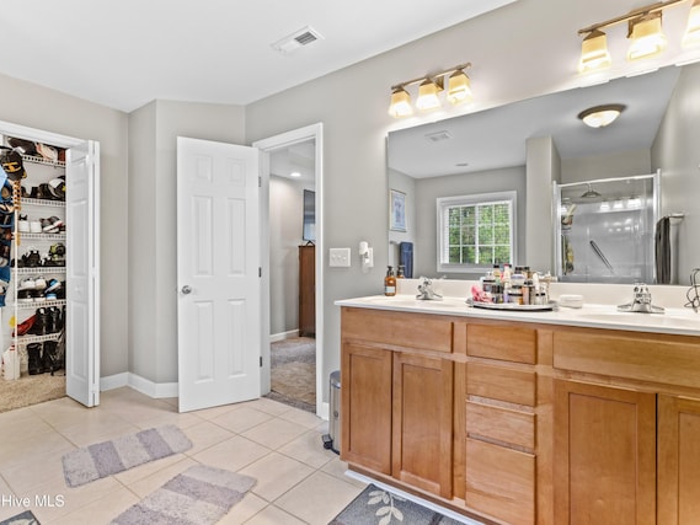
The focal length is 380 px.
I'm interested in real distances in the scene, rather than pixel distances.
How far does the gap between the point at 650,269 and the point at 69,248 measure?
4.11 meters

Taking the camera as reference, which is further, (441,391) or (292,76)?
(292,76)

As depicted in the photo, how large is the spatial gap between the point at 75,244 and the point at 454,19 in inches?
131

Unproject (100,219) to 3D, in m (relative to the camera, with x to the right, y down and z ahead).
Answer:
(-2.22, -0.38, 3.31)

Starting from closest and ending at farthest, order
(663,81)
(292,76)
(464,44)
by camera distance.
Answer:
1. (663,81)
2. (464,44)
3. (292,76)

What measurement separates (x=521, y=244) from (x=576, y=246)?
10.1 inches

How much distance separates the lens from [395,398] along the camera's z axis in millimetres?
1853

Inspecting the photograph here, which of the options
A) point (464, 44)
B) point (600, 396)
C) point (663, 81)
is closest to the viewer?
point (600, 396)

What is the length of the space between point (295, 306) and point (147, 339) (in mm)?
2600

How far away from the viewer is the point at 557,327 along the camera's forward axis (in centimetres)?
144

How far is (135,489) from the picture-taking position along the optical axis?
1890mm

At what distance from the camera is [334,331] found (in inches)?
108

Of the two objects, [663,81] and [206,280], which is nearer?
[663,81]

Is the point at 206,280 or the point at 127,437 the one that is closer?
the point at 127,437

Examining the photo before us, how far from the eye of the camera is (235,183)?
3.11m

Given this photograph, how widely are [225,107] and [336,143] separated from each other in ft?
4.19

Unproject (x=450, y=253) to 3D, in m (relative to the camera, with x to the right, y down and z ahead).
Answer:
(0.61, -0.05, 2.29)

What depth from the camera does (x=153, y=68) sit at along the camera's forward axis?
2.74 meters

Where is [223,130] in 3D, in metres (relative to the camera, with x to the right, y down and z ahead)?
(-1.14, -1.18, 3.35)

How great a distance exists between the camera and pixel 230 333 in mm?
3082

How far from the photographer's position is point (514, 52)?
2.04 m

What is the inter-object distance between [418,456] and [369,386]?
391 millimetres

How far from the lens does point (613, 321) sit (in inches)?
54.0
